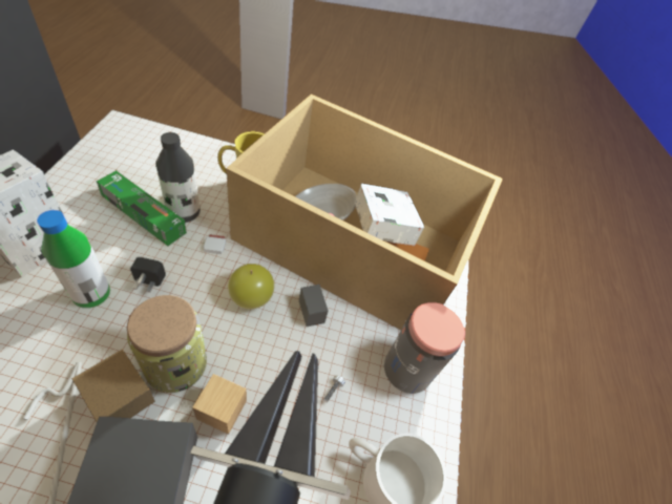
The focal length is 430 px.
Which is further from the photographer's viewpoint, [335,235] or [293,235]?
[293,235]

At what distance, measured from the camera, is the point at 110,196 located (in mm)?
770

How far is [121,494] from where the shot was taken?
0.46 metres

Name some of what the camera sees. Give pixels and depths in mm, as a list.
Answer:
- cube [221,403]: 552 mm
- jar [167,342]: 509 mm
- plug [147,273]: 670 mm

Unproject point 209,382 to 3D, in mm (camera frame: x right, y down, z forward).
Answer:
(-167, 173, 567)

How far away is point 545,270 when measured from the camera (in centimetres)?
174.1

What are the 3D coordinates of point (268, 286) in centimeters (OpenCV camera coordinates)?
(-10.5, 5.3, 66.6)

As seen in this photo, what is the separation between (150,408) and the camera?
58.2 cm

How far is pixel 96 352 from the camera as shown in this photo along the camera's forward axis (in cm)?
61.8

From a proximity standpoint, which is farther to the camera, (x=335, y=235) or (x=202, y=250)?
(x=202, y=250)

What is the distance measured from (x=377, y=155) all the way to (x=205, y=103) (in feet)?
5.09

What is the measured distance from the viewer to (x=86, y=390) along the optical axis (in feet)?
1.77

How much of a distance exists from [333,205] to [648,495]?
129.1 cm

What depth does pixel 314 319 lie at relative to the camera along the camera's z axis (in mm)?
680

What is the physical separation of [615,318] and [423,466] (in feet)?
4.71

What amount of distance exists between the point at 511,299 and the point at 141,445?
4.713 ft

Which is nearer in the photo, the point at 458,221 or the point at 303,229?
the point at 303,229

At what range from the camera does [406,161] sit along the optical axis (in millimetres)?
792
